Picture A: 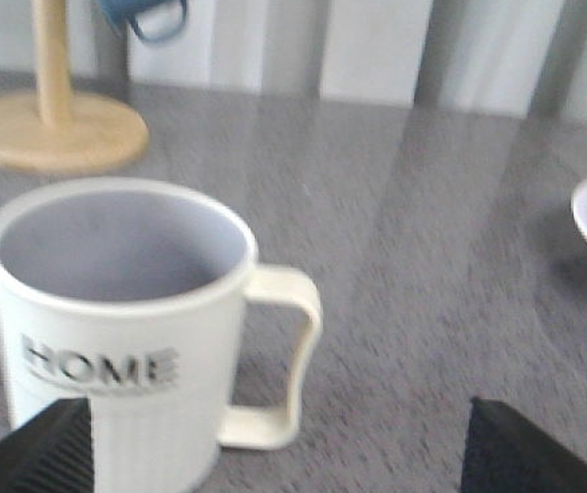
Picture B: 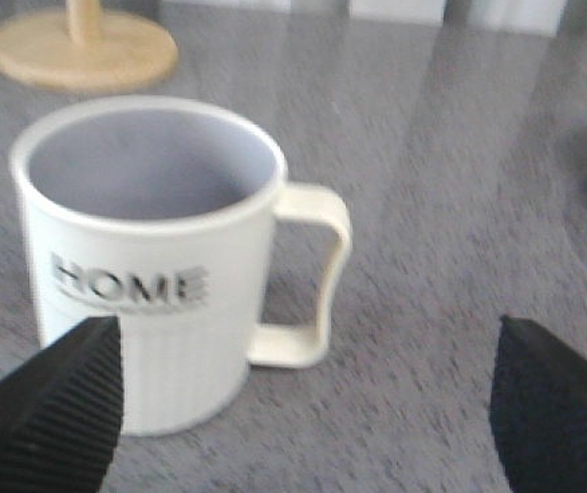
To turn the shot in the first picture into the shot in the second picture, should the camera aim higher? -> no
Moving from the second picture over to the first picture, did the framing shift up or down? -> up
